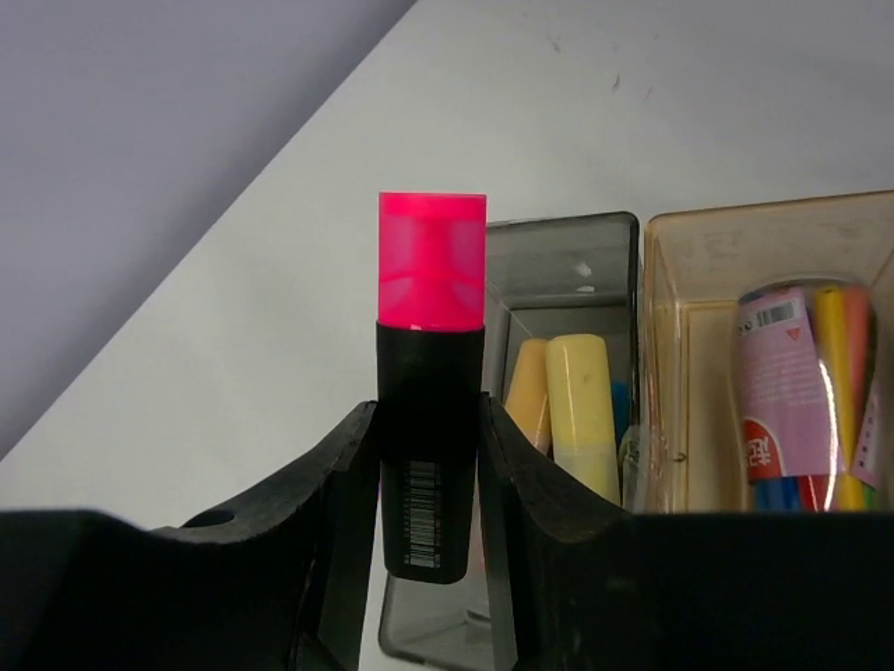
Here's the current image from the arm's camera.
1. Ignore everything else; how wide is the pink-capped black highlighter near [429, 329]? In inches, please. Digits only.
1.0
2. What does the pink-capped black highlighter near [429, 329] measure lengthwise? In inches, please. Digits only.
3.8
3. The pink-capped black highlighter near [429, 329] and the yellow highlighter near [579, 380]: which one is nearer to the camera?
pink-capped black highlighter
